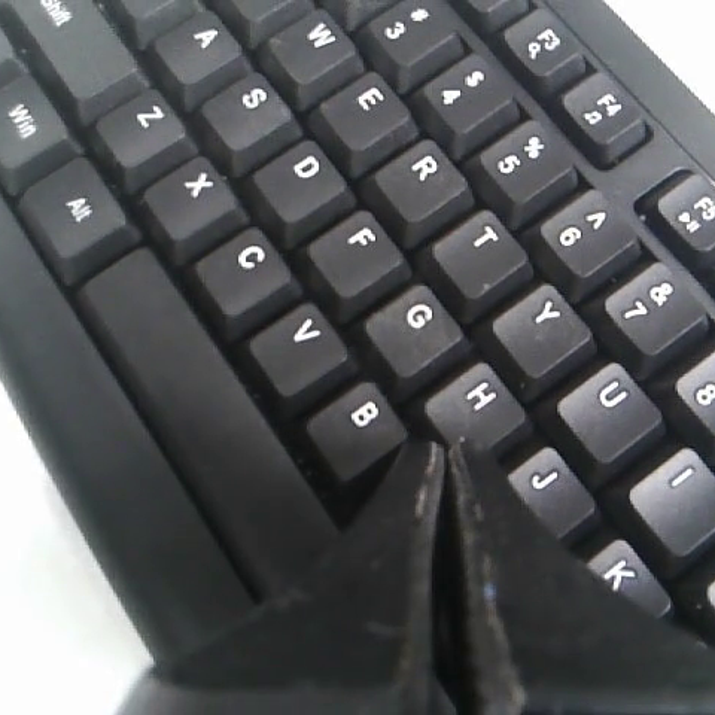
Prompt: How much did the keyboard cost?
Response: I can't tell what the keyboard cost from this photo.

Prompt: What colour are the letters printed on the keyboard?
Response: The letters are white.

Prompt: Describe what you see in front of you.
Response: A computer keyboard with printed letters, numbers and symbols lies at an angle on a pale surface, filling most of the view. My dark gripper fingers reach in from the bottom edge, with their tips close together over the keyboard.

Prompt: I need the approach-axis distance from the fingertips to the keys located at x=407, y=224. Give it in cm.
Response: Approximately 3.7 centimeters

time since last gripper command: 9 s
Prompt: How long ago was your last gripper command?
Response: 9 seconds ago.

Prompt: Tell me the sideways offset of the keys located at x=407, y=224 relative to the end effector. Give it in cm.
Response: Left by 0.7 centimeters

